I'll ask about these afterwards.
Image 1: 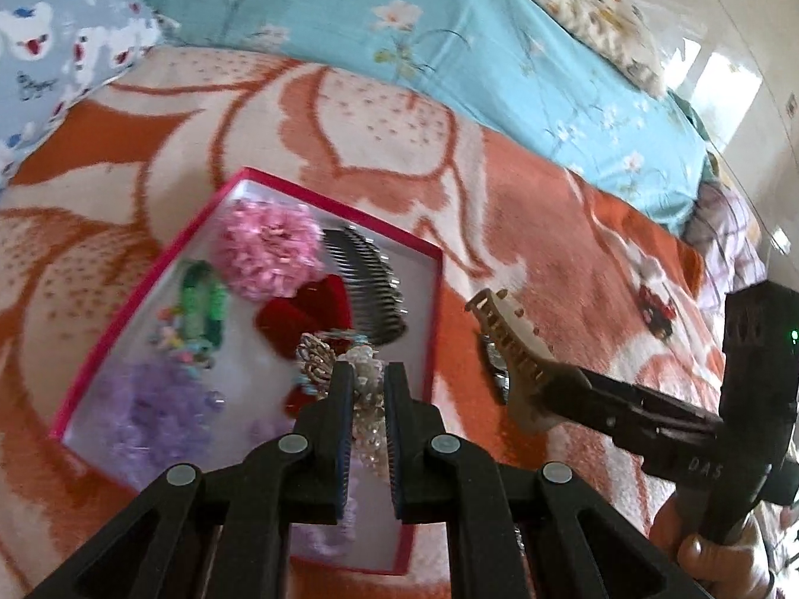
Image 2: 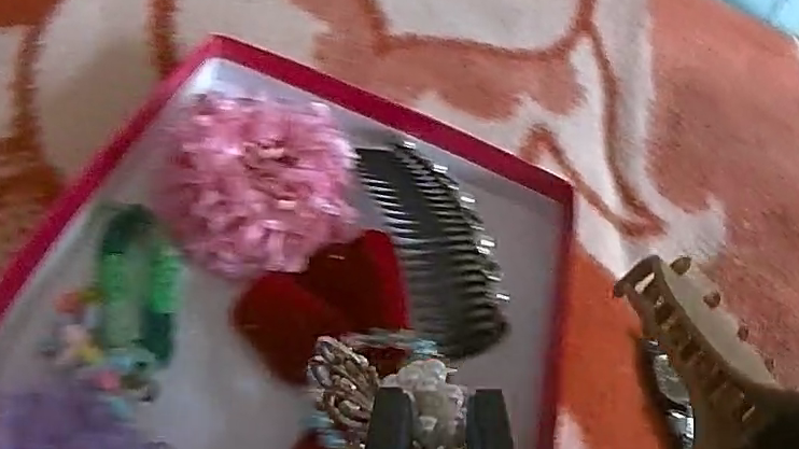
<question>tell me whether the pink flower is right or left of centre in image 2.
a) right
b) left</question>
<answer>b</answer>
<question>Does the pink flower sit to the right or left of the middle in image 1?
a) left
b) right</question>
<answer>a</answer>
